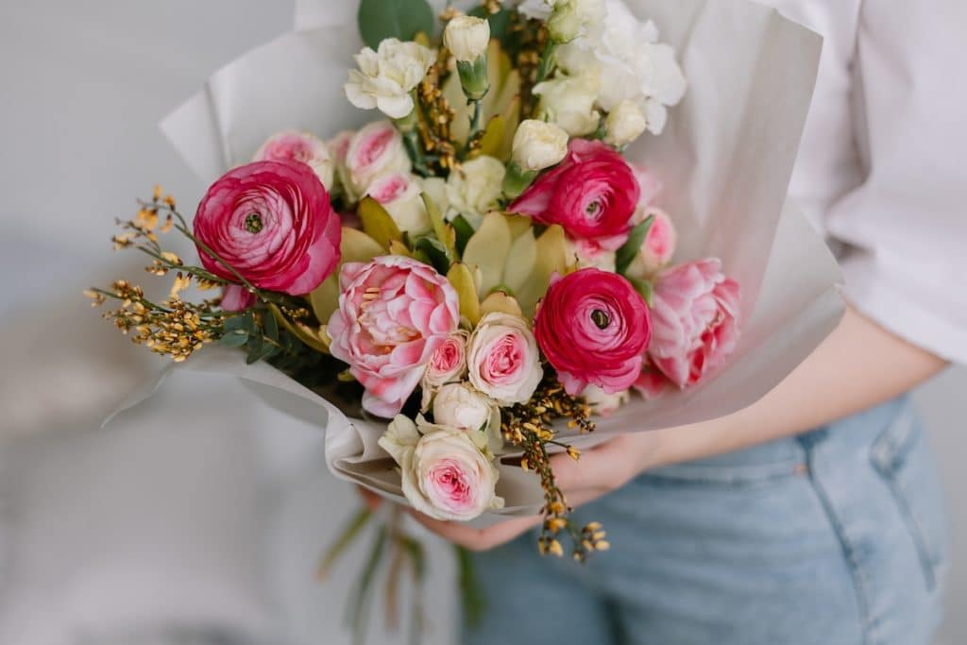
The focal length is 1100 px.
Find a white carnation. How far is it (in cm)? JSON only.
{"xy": [389, 76], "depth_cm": 56.0}
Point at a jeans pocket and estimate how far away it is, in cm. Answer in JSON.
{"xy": [915, 491], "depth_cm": 78.0}
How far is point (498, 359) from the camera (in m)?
0.530
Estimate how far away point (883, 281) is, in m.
0.643
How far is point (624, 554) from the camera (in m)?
0.811
